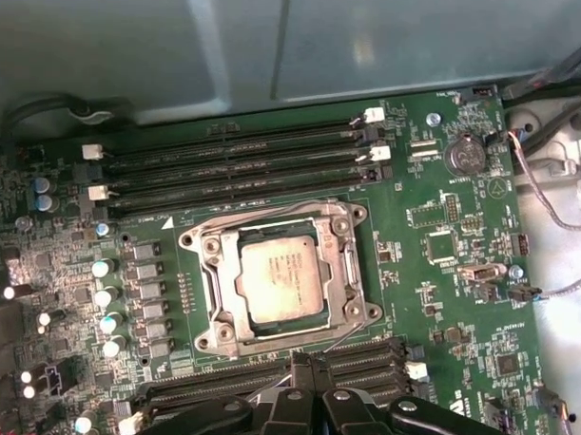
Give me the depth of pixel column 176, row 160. ~19.9 cm
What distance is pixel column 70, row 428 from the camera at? ~19.4 cm
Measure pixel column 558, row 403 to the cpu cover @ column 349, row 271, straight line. ~13.7 cm
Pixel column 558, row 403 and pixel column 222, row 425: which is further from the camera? Pixel column 558, row 403
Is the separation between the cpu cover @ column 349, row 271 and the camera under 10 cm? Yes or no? No
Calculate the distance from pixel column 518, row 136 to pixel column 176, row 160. ~18.3 cm
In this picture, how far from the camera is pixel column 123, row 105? ~18.0 cm
